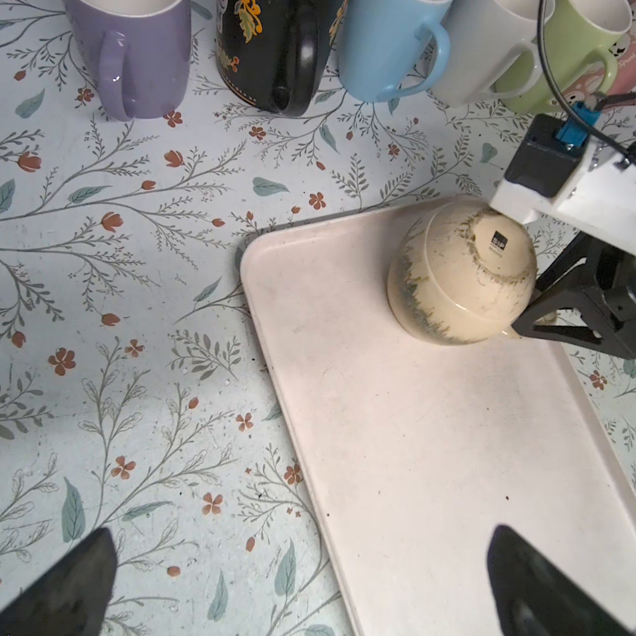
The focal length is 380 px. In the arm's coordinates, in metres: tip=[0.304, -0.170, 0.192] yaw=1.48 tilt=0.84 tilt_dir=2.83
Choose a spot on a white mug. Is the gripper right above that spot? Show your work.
White mug: at (488, 25)
Going straight down, the gripper lands at: (239, 502)
Error right in the picture ≈ 0.192 m
Error up in the picture ≈ 0.366 m
Picture right, in the arm's axes = (cos(yaw), sin(yaw)) = (cos(1.48), sin(1.48)) = (0.091, 0.996)
Picture up, in the arm's axes = (-sin(yaw), cos(yaw)) = (-0.996, 0.091)
Move = error right * picture right + error up * picture up = 0.192 * (0.091, 0.996) + 0.366 * (-0.996, 0.091) = (-0.347, 0.225) m
Goal = tip + move = (0.304, -0.170) + (-0.347, 0.225) = (-0.043, 0.055) m
Distance to move = sqrt((-0.347)^2 + 0.225^2) = 0.414 m
Lined up (within 0.02 m)? 0.414 >= 0.02, so no
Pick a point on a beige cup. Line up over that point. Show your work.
Beige cup: at (462, 267)
Going straight down, the gripper lands at: (239, 502)
Error right in the picture ≈ 0.141 m
Error up in the picture ≈ 0.144 m
Picture right, in the arm's axes = (cos(yaw), sin(yaw)) = (cos(1.48), sin(1.48)) = (0.091, 0.996)
Picture up, in the arm's axes = (-sin(yaw), cos(yaw)) = (-0.996, 0.091)
Move = error right * picture right + error up * picture up = 0.141 * (0.091, 0.996) + 0.144 * (-0.996, 0.091) = (-0.131, 0.154) m
Goal = tip + move = (0.304, -0.170) + (-0.131, 0.154) = (0.173, -0.016) m
Distance to move = sqrt((-0.131)^2 + 0.154^2) = 0.202 m
Lined up before moving (within 0.02 m)? 0.202 >= 0.02, so no
